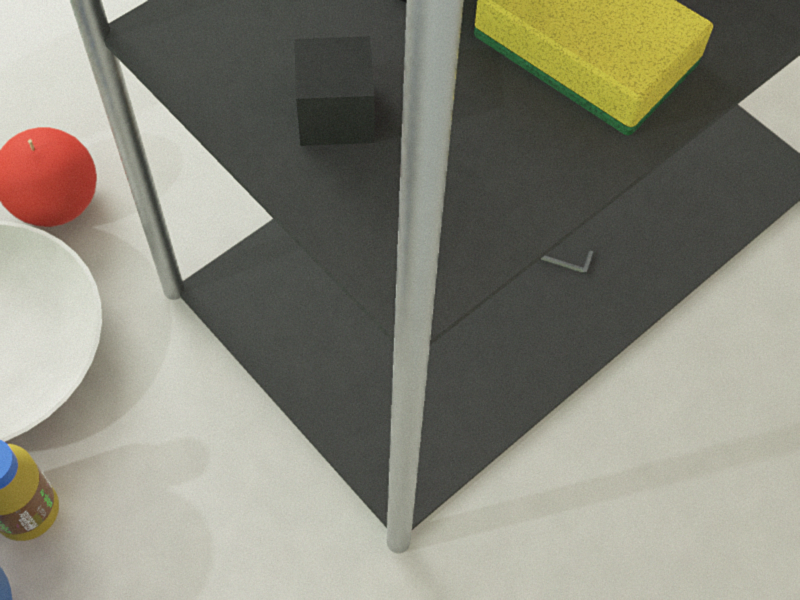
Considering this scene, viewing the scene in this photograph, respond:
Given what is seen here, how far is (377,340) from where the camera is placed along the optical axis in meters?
0.834

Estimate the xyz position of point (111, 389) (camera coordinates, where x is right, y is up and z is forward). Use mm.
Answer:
(-205, -63, 816)

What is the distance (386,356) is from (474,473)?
0.351ft

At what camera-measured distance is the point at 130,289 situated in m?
0.855

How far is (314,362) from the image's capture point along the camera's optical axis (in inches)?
32.44

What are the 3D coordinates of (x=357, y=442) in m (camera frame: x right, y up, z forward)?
(-0.029, -0.098, 0.795)

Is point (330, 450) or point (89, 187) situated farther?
point (89, 187)

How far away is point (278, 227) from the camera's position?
34.59 inches

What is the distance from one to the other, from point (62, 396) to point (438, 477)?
0.261 meters

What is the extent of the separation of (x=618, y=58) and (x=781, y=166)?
15.72 inches

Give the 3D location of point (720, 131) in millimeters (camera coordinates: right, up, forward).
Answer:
(260, 137, 932)

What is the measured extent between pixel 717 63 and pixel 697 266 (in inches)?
11.23

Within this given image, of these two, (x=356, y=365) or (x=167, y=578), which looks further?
(x=356, y=365)

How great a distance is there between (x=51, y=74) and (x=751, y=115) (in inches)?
22.72

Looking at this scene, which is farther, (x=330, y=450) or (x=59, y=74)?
(x=59, y=74)

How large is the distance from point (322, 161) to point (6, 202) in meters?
0.364

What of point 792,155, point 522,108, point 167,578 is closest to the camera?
point 522,108

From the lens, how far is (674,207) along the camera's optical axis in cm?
89.5

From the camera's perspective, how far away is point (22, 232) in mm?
839

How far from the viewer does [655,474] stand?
2.604ft

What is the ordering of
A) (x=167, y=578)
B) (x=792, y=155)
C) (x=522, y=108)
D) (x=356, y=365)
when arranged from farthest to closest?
1. (x=792, y=155)
2. (x=356, y=365)
3. (x=167, y=578)
4. (x=522, y=108)

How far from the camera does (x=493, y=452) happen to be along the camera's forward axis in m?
0.794

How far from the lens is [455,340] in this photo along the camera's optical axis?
835mm
